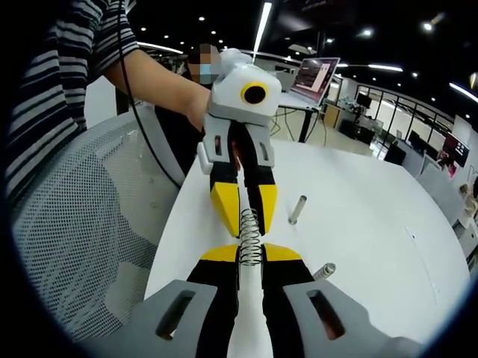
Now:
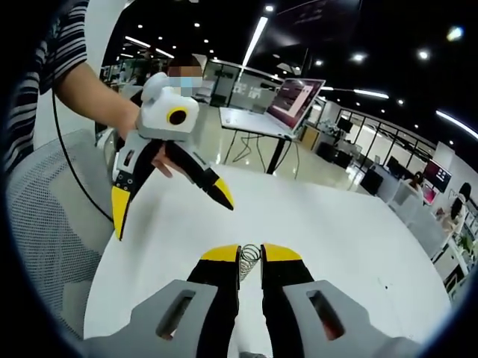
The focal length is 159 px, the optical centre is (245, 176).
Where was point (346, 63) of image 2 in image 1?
[355, 38]
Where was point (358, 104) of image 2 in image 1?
[374, 79]
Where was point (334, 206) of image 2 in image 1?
[361, 169]
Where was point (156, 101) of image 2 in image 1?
[226, 76]
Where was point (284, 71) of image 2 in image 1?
[297, 52]
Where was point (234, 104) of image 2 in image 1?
hidden
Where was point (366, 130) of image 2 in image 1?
[385, 105]
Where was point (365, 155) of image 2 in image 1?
[387, 130]
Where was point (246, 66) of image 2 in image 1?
[258, 51]
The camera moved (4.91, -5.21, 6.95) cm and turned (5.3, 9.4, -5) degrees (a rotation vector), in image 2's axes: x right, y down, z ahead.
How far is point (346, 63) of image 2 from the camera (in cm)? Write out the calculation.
Match in image 1: (355, 38)
Lens distortion: too large to triangulate
Depth ≈ 271.8 cm
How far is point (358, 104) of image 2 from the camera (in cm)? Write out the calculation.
Match in image 1: (374, 79)
Lens distortion: too large to triangulate
Depth ≈ 428.3 cm
